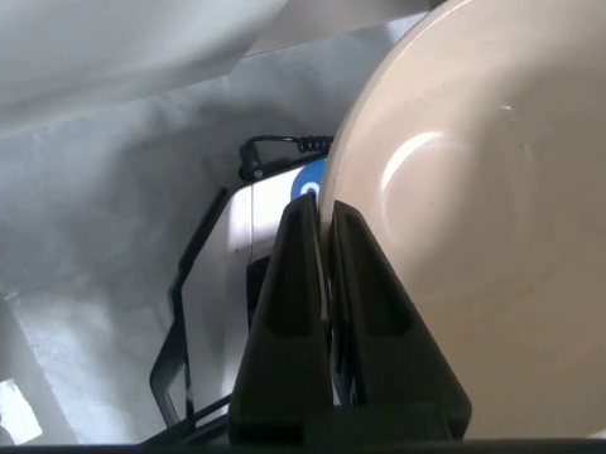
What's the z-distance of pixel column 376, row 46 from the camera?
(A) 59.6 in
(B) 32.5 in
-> (B) 32.5 in
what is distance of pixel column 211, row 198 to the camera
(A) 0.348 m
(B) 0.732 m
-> (B) 0.732 m
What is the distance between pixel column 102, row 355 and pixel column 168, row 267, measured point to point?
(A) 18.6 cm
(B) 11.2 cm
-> (A) 18.6 cm
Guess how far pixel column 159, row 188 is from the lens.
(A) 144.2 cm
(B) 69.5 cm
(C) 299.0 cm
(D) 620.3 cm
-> (B) 69.5 cm
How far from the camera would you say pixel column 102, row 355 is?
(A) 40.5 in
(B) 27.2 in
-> (B) 27.2 in
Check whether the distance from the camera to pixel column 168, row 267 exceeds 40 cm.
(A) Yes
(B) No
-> (A) Yes
